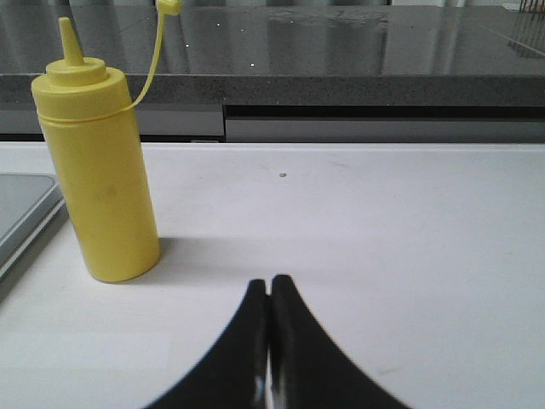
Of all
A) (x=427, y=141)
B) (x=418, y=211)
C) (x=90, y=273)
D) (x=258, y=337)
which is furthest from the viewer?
(x=427, y=141)

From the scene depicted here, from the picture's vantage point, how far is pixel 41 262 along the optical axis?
0.375 meters

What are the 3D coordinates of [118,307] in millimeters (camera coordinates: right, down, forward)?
(-118, 88, 329)

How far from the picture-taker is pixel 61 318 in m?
0.320

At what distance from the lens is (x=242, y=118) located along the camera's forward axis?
57.9 cm

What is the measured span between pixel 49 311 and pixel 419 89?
0.464 m

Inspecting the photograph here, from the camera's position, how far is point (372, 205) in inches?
17.62

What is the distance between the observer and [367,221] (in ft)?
1.389

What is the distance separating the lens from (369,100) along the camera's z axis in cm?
53.6

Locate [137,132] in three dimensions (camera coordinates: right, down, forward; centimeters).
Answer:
(-9.9, -4.7, 31.5)

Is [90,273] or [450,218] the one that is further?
[450,218]

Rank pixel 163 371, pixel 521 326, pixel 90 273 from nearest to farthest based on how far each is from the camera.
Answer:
pixel 163 371, pixel 521 326, pixel 90 273

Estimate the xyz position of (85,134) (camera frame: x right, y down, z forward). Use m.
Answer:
(-0.121, -0.040, 0.278)

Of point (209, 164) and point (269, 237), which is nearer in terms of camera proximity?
point (269, 237)

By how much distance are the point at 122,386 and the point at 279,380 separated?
224 millimetres

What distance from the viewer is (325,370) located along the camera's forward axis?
71mm

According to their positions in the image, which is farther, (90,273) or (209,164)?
(209,164)

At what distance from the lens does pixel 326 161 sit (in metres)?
0.536

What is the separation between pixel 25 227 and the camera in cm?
36.9

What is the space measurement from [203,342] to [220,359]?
9.48 inches

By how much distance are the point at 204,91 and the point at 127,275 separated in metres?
0.279

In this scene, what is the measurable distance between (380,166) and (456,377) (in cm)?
29.1

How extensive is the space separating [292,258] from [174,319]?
11.6cm
